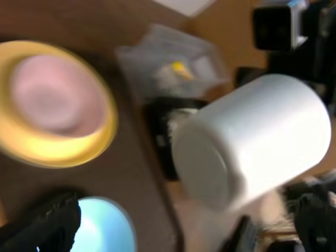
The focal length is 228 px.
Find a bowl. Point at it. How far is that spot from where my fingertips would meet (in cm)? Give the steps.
Where the fingertips would meet: at (183, 206), depth ≈ 9.5 cm
Bowl: at (254, 140), depth ≈ 12.3 cm
Ahead = object depth - fingertip depth = 12.3 - 9.5 = 2.8 cm
Right of the fingertips ≈ 3.8 cm
Down from the fingertips ≈ -2.6 cm
Straight-line distance = √(ahead² + right² + down²) = √(2.8² + 3.8² + (-2.6)²) = 5.4 cm
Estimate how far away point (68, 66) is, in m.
0.357
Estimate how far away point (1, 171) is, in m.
0.249
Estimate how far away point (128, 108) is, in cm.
45.2
